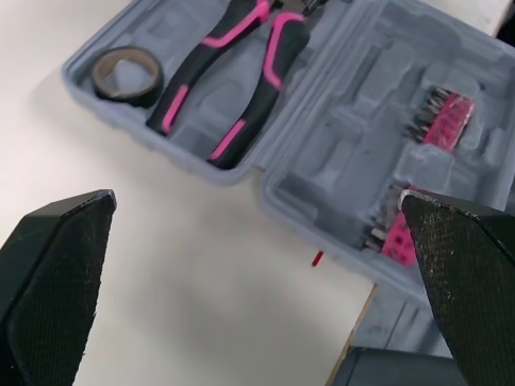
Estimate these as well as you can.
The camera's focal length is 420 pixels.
Q1. Keeping the black tape roll where it is, which way must the pink bit strip be moved to reach it, right or left?
A1. Left

Q2. Would the black tape roll turn out narrow enough for fingers spreading to 0.02 metres?
A2. No

Q3. Ignoring left and right, is the black tape roll up or down from the pink bit strip in the picture?
A3. Down

